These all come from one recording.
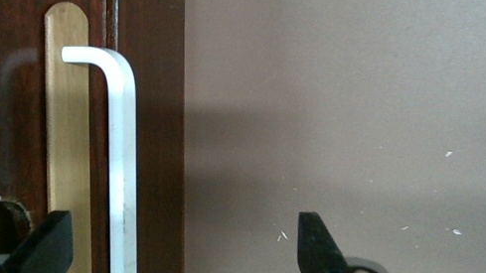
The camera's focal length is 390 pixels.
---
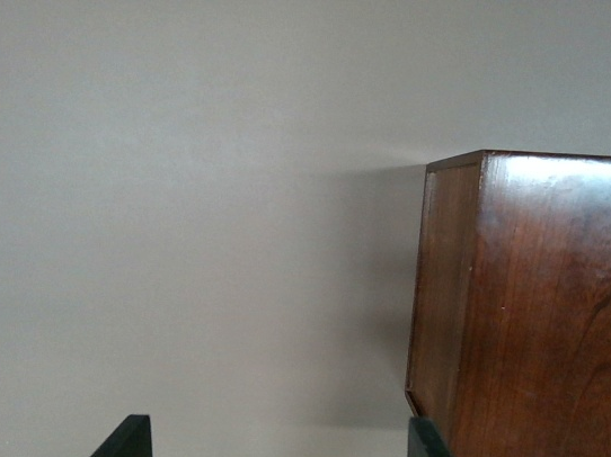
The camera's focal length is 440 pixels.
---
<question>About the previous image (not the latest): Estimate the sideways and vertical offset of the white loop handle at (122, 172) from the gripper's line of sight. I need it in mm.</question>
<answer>left 27; up 24</answer>
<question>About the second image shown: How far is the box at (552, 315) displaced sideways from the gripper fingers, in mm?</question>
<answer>right 254</answer>
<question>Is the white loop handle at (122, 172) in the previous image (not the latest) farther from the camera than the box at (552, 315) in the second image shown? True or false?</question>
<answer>false</answer>
